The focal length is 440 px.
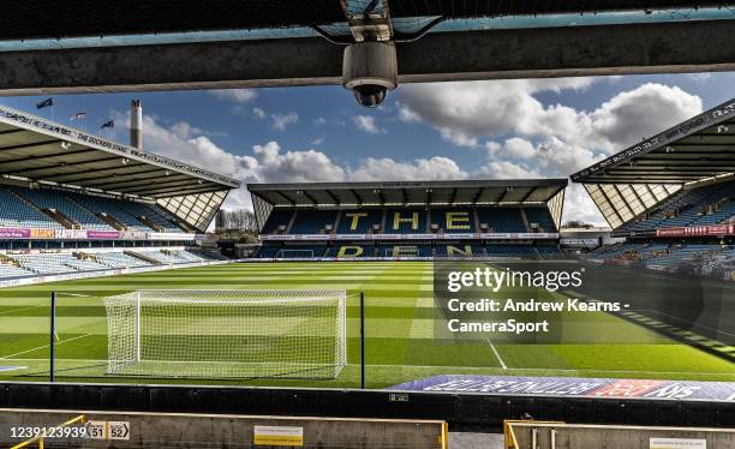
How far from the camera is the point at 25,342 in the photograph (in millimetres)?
12008

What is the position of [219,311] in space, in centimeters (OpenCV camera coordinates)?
(-555, 326, 1662)

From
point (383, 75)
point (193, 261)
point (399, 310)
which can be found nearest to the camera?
point (383, 75)

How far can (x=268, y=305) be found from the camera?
707 inches

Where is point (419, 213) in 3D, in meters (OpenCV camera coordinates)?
(7.52, -1.64, 63.97)

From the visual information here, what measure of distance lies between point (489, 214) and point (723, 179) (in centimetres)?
2650

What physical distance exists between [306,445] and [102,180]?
156 ft

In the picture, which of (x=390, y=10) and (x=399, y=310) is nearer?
(x=390, y=10)

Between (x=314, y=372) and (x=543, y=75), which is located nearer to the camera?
(x=543, y=75)

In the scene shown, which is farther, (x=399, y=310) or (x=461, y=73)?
(x=399, y=310)

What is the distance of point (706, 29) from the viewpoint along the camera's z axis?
340 cm

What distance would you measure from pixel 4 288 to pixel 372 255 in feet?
131

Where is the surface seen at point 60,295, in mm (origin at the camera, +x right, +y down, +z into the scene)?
(-14930, 3477, 21625)

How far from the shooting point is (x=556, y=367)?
361 inches

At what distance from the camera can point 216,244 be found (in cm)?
6725

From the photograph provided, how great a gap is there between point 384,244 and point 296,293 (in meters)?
40.8

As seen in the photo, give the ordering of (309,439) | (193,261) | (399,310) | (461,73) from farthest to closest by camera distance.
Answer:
(193,261), (399,310), (309,439), (461,73)

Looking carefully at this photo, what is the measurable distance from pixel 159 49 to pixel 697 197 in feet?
174

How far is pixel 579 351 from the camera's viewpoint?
1058 centimetres

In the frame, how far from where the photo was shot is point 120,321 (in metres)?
12.9

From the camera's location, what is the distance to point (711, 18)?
11.1ft

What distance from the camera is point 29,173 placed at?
1521 inches

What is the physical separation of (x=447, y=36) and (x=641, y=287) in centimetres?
2461
